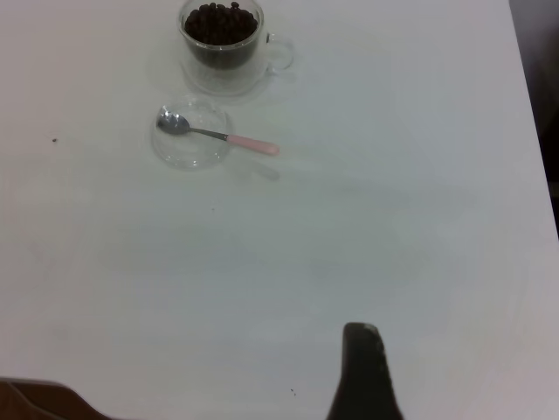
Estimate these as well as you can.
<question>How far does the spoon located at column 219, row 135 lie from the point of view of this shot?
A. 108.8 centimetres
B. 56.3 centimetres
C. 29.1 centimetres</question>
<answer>B</answer>
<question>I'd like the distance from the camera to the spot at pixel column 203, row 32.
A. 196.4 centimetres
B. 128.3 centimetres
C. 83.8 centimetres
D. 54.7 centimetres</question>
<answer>D</answer>
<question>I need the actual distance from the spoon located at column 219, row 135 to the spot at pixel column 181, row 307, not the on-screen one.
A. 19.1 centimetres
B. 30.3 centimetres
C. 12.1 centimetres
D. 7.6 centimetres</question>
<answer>A</answer>
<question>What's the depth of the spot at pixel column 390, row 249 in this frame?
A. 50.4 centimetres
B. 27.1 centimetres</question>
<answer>A</answer>
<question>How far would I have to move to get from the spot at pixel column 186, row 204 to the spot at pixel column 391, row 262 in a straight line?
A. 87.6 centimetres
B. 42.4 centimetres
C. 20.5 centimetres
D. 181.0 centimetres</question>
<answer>C</answer>
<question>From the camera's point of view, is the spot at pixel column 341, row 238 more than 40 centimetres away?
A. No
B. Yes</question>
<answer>B</answer>
